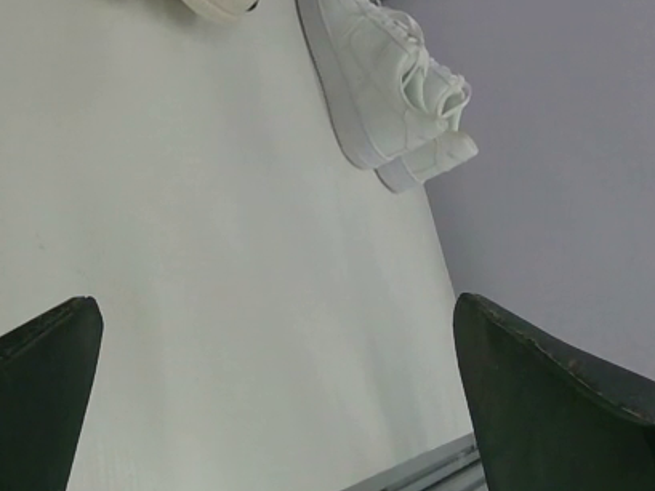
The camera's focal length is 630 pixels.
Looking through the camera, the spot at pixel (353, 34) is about 72 cm away.
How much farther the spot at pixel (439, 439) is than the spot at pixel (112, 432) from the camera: 35 cm.
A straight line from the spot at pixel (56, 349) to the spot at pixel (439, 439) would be 65 cm long.
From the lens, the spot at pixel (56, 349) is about 12 cm away.
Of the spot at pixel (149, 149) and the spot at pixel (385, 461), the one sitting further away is the spot at pixel (385, 461).
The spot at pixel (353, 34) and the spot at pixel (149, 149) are 35 cm apart.
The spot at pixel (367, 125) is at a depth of 70 cm.
